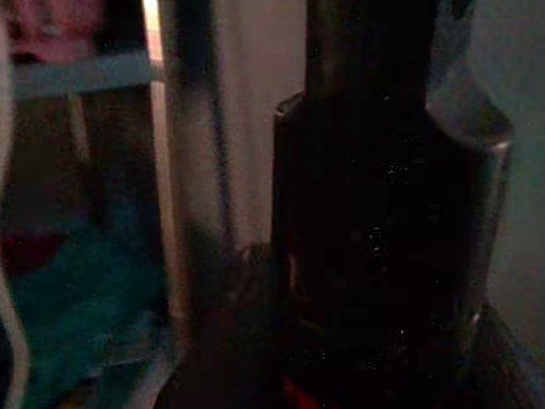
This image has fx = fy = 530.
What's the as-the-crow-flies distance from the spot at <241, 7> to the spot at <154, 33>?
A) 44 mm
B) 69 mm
B)
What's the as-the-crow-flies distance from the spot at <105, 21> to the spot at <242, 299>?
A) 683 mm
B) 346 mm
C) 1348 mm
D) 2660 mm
B)
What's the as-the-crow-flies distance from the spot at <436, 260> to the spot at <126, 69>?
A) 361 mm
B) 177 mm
A)
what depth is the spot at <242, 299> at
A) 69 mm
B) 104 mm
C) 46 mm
A)
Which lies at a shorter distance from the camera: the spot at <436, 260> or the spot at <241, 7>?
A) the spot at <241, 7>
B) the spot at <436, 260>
B)
